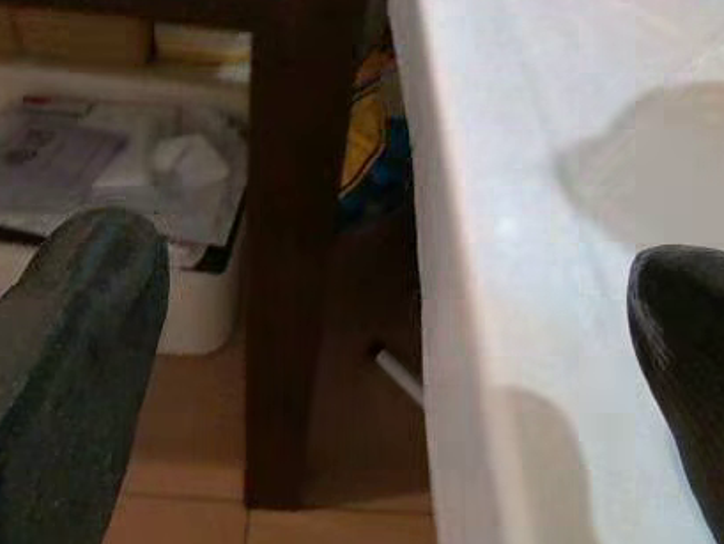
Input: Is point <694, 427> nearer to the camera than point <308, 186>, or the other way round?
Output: point <694, 427>
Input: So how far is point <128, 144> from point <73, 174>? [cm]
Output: ~7.5 cm
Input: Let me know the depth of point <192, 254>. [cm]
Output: ~79.3 cm
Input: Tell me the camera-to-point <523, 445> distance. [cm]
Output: ~12.0 cm
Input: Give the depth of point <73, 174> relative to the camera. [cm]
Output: ~82.0 cm
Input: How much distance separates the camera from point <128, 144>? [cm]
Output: ~85.6 cm
